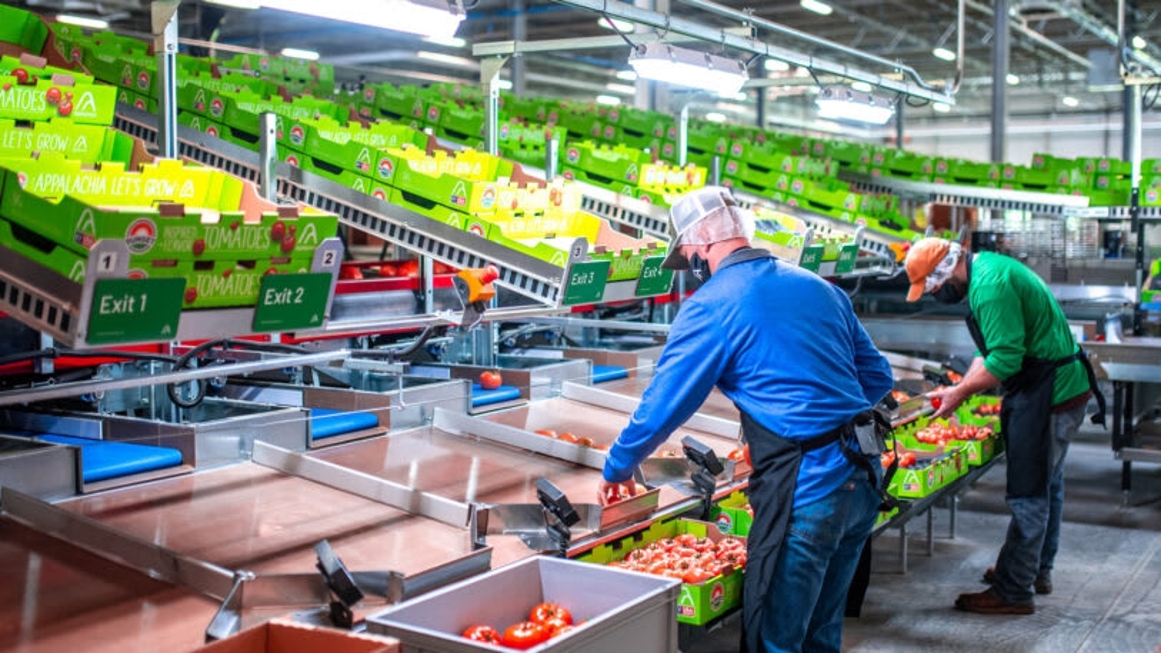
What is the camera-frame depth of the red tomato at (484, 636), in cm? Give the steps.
Edge pixels: (463, 631), (501, 641)
True size across the view ≈ 8.8 cm
Size in the image = √((501 − 463)² + (641 − 631)²) = 39 px
Focal length ≈ 1170 px
Distance from the camera = focal length × true size / size in the image = 1170 × 8.8 / 39 = 264.0 cm
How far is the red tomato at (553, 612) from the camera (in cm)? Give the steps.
Edge pixels: (528, 616), (572, 617)
True size across the view ≈ 10.8 cm
Size in the image = √((572 − 528)² + (617 − 616)²) = 44 px
Distance from the camera = focal length × true size / size in the image = 1170 × 10.8 / 44 = 287.2 cm
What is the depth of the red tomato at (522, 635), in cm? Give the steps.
Edge pixels: (501, 643), (548, 627)
True size across the view ≈ 11.3 cm
Size in the image = √((548 − 501)² + (643 − 627)²) = 50 px
Distance from the camera = focal length × true size / size in the image = 1170 × 11.3 / 50 = 264.4 cm
